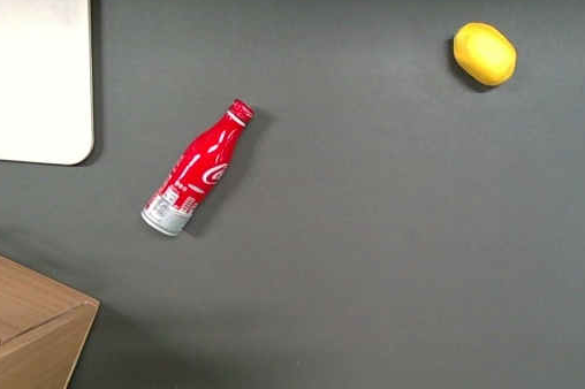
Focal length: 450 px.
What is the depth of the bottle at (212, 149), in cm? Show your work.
Actual size ≈ 18.6 cm
Endpoints: (156, 228), (246, 104)
Apparent size = √((246 - 156)² + (228 - 104)²) = 153 px
Distance = focal length · actual size / apparent size = 450 · 18.6 / 153 = 54.7 cm
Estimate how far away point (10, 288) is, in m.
0.53
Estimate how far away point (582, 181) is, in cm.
57.5
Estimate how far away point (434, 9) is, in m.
0.54
